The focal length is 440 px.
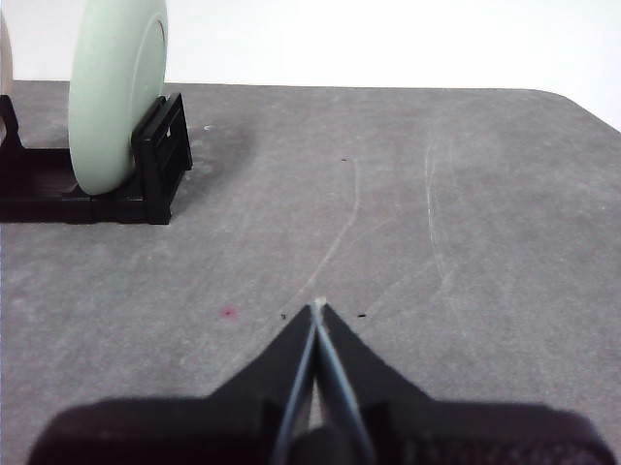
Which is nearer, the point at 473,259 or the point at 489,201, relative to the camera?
the point at 473,259

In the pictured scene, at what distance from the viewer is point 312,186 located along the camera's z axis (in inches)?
17.45

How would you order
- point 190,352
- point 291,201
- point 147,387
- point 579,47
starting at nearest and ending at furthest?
point 147,387 < point 190,352 < point 291,201 < point 579,47

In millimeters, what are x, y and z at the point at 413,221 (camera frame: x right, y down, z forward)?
(86, -9, 392)

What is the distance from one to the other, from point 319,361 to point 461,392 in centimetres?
16.7

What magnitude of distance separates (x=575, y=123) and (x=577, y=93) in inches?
6.75

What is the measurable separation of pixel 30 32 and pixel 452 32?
0.654 m

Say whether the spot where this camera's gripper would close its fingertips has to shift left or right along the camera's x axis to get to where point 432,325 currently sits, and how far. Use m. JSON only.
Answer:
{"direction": "right", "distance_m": 0.075}

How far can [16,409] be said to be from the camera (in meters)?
0.231

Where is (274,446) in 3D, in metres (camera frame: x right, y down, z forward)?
(-0.007, 0.033, 0.068)

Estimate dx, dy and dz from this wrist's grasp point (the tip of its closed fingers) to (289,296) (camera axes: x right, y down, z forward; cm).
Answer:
(-2.0, 2.1, 17.4)

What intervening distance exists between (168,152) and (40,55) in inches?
18.86

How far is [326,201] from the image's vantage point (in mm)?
417

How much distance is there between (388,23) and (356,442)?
70.6 centimetres

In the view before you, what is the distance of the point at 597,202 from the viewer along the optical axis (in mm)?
424

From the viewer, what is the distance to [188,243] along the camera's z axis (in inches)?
14.05

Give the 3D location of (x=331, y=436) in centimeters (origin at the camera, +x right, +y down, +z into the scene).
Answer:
(0.3, 4.7, 10.1)

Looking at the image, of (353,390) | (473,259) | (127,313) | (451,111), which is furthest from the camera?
(451,111)

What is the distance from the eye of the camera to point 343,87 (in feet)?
2.383

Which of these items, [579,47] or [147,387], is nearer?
[147,387]

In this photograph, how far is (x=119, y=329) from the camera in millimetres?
278

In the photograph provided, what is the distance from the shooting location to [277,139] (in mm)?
540

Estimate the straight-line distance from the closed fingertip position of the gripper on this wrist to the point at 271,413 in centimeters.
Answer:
7.1

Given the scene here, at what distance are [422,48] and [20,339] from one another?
25.82 inches

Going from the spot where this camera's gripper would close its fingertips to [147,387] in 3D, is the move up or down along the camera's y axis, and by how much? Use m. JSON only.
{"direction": "down", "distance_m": 0.061}

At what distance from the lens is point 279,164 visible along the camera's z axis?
48.5 centimetres

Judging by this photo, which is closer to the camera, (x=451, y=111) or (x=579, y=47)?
(x=451, y=111)
